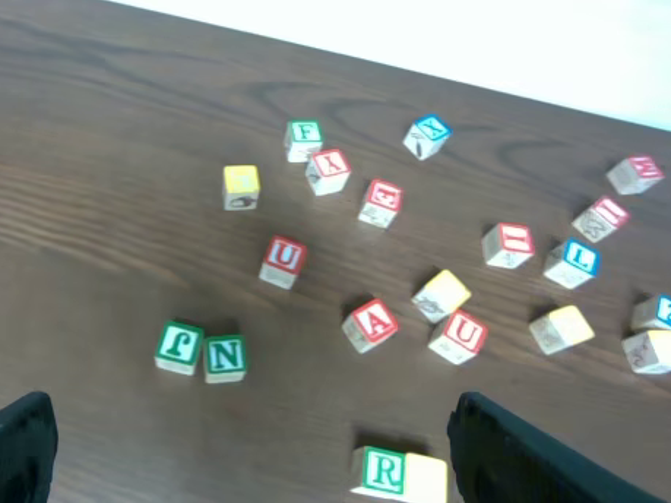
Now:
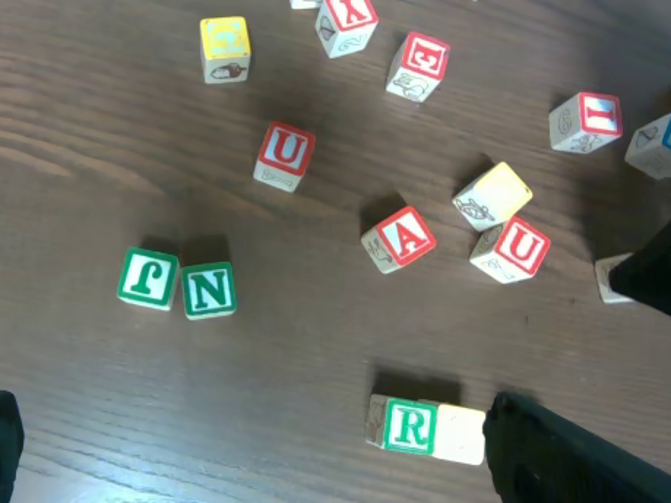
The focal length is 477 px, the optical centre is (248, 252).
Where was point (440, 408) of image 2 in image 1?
[408, 456]
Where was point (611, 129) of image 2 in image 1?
[525, 249]
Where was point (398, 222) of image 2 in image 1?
[368, 311]
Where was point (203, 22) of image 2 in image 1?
[226, 168]
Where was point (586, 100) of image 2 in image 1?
[504, 228]
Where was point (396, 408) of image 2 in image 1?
[373, 455]
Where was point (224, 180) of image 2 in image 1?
[237, 278]
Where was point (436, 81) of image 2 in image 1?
[393, 212]
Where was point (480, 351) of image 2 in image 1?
[441, 418]
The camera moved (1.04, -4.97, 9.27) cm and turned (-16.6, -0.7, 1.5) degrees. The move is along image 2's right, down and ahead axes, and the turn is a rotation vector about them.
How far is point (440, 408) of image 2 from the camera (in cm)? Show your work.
Match in image 1: (408, 456)
Lens distortion: small
Without the rotation = (408, 456) rotated by (16.6, 0.7, -1.5) degrees = (406, 303)
Parallax in y = 303 - 408 = -105 px
Pixels from centre = 303 - 252 = 51 px
Depth = (focal length * move down - pixels from centre * move ahead) / parallax = (477 * (-4.97) - 51 * 9.27) / (-105) = (-2370.69 - 472.77) / (-105) = -2843.46 / (-105) = 27.1 cm
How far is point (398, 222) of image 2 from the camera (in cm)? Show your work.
Match in image 1: (368, 311)
Lens distortion: small
Without the rotation = (368, 311) rotated by (16.6, 0.7, -1.5) degrees = (375, 168)
Parallax in y = 168 - 222 = -54 px
Pixels from centre = 168 - 252 = -84 px
Depth = (focal length * move down - pixels from centre * move ahead) / parallax = (477 * (-4.97) - (-84) * 9.27) / (-54) = (-2370.69 - (-778.68)) / (-54) = -1592.01 / (-54) = 29.5 cm
